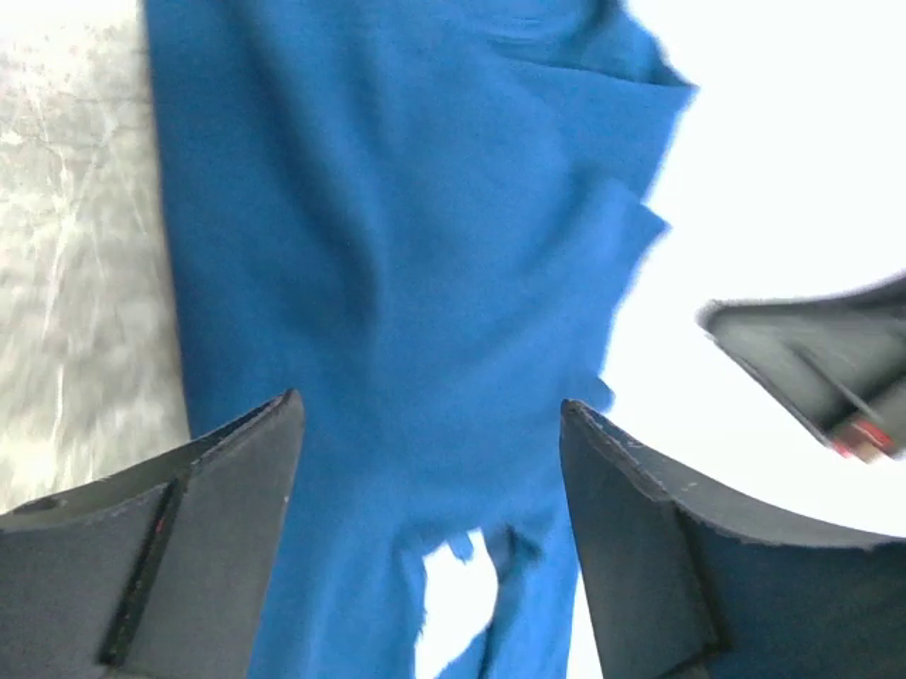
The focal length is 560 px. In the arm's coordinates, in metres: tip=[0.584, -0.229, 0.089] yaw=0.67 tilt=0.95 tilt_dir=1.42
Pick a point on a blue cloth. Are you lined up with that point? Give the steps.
Blue cloth: at (411, 227)
Going straight down, the gripper lands at: (314, 359)
Error right in the picture ≈ 0.038 m
Error up in the picture ≈ 0.043 m
Picture right, in the arm's axes = (cos(yaw), sin(yaw)) = (cos(0.67), sin(0.67)) = (0.784, 0.621)
Picture up, in the arm's axes = (-sin(yaw), cos(yaw)) = (-0.621, 0.784)
Move = error right · picture right + error up · picture up = 0.038 · (0.784, 0.621) + 0.043 · (-0.621, 0.784) = (0.003, 0.057) m
New position = tip + move = (0.584, -0.229) + (0.003, 0.057) = (0.587, -0.172) m
Distance to move = √(0.003² + 0.057²) = 0.057 m
Lined up (within 0.02 m)? 0.057 ≥ 0.02, so no
